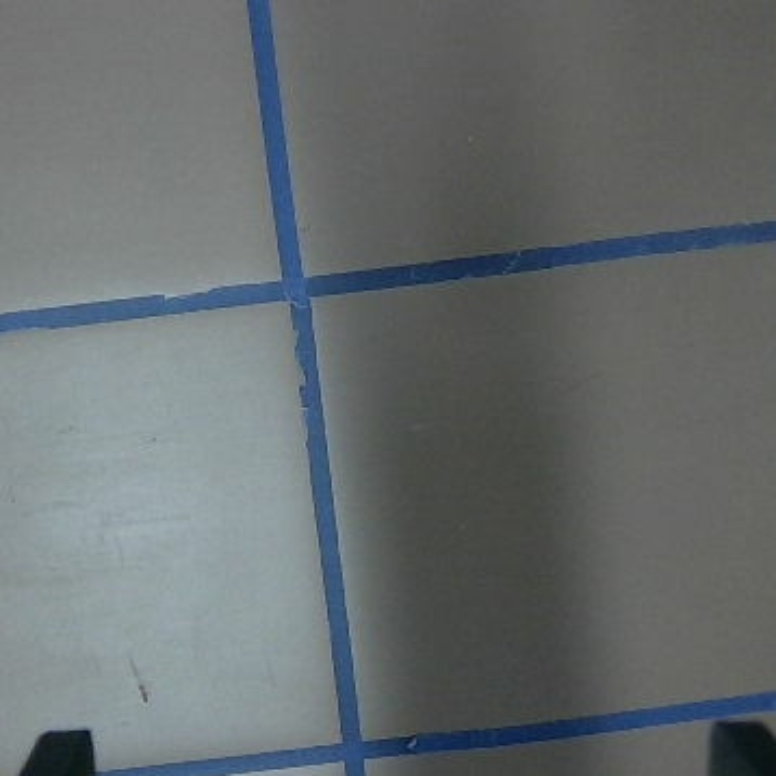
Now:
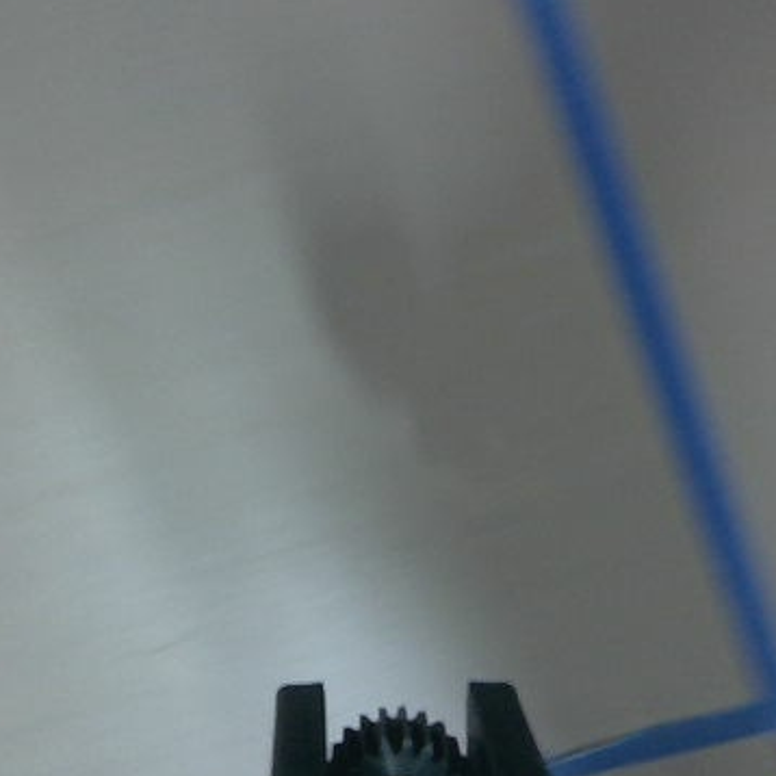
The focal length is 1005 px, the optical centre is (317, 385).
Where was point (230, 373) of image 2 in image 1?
[91, 38]
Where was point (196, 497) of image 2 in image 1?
[58, 104]
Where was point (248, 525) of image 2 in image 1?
[83, 125]
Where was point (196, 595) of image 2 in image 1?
[46, 161]
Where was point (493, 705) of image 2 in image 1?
on the gripper
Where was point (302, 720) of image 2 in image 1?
on the gripper
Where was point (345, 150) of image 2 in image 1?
out of view
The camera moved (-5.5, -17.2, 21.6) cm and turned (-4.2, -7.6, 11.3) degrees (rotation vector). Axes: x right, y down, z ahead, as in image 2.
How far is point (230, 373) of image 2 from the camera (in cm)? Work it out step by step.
Match in image 1: (91, 38)
Lens distortion: small
With the camera's turn undone = (91, 38) rotated by (4.2, 7.6, -11.3) degrees = (153, 2)
Shift in y = 2 − 373 = -371 px
Pixels from centre = 2 − 385 = -383 px
Depth = (focal length × move down − pixels from centre × move ahead) / shift = (1005 × (-17.2) − (-383) × 21.6) / (-371) = (-17286 − (-8272.8)) / (-371) = -9013.2 / (-371) = 24.3 cm
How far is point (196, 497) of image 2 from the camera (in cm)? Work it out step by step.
Match in image 1: (58, 104)
Lens distortion: small
With the camera's turn undone = (58, 104) rotated by (4.2, 7.6, -11.3) degrees = (135, 76)
Shift in y = 76 − 497 = -421 px
Pixels from centre = 76 − 385 = -309 px
Depth = (focal length × move down − pixels from centre × move ahead) / shift = (1005 × (-17.2) − (-309) × 21.6) / (-421) = (-17286 − (-6674.4)) / (-421) = -10611.6 / (-421) = 25.2 cm
